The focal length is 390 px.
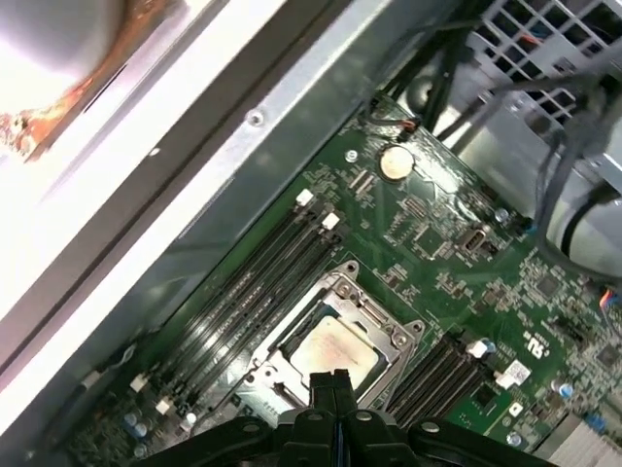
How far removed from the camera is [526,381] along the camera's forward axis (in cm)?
24.0

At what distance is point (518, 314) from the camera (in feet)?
0.788

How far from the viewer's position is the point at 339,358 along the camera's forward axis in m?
0.233

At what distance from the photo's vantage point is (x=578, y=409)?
0.786 ft

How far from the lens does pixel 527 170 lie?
0.254 m

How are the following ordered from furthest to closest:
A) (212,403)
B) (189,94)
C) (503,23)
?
1. (189,94)
2. (212,403)
3. (503,23)

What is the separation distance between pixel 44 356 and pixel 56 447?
0.576 ft

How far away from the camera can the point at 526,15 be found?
199 mm

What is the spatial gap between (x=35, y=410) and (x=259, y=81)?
16.1cm

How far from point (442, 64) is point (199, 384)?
25.6 centimetres

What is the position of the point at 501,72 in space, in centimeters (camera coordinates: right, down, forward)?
(12.4, -10.6, 24.6)

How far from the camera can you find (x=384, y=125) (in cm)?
22.5

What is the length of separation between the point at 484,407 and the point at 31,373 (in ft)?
0.719

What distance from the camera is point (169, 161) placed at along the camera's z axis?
0.298ft

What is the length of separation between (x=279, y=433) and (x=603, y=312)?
0.215 meters

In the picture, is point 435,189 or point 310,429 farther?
point 435,189

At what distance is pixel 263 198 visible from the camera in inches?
8.57

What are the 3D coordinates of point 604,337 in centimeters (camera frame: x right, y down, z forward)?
(18.5, 6.2, 24.0)

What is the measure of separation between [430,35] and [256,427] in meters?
0.252

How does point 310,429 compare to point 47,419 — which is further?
point 47,419

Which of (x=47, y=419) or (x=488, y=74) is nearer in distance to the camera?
(x=47, y=419)

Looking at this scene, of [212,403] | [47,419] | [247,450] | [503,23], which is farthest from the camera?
[212,403]

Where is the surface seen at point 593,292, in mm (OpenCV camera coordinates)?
(179, 34, 240)
